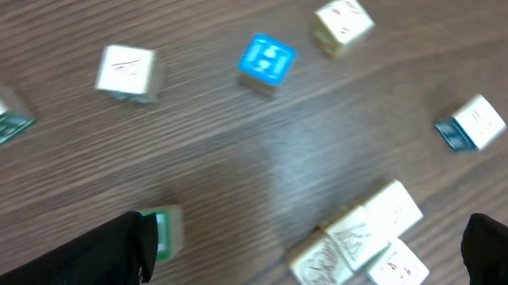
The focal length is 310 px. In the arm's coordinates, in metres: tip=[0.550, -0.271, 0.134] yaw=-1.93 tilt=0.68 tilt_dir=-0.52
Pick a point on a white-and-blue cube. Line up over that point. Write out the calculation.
White-and-blue cube: pixel (269, 57)
Going straight down, the gripper lands at: (272, 205)
Gap right in the picture ≈ -0.006 m
Gap up in the picture ≈ 0.099 m
Picture right, in the arm's axes = (cos(yaw), sin(yaw)) = (cos(-1.93), sin(-1.93)) = (-0.352, -0.936)
Picture up, in the arm's axes = (-sin(yaw), cos(yaw)) = (0.936, -0.352)
Move = gap right × picture right + gap up × picture up = -0.006 × (-0.352, -0.936) + 0.099 × (0.936, -0.352) = (0.095, -0.029) m
New position = tip + move = (0.550, -0.271) + (0.095, -0.029) = (0.645, -0.300) m
Distance to move = √(0.095² + (-0.029)²) = 0.099 m
Lined up before the move (within 0.02 m)? 0.099 ≥ 0.02, so no
